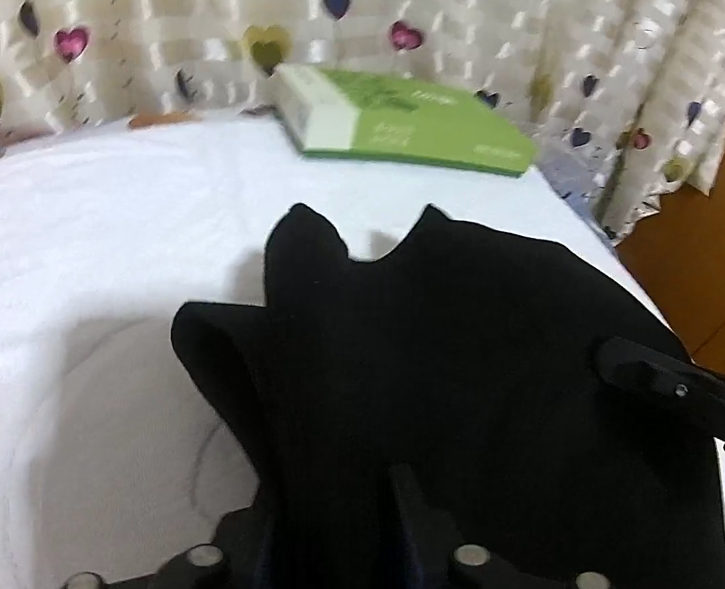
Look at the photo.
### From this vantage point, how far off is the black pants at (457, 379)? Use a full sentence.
Looking through the camera, the black pants at (457, 379) are about 0.15 metres away.

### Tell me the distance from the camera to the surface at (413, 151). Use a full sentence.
Relative to the camera, the surface at (413, 151) sits at a depth of 0.33 metres.

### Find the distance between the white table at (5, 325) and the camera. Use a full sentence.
Seen from the camera, the white table at (5, 325) lies at a depth of 0.14 metres.

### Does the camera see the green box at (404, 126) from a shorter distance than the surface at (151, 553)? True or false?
false

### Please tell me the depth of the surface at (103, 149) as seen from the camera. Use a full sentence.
The z-distance from the camera to the surface at (103, 149) is 0.27 metres.

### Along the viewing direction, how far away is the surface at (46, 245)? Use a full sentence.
The distance between the lens and the surface at (46, 245) is 0.19 metres.

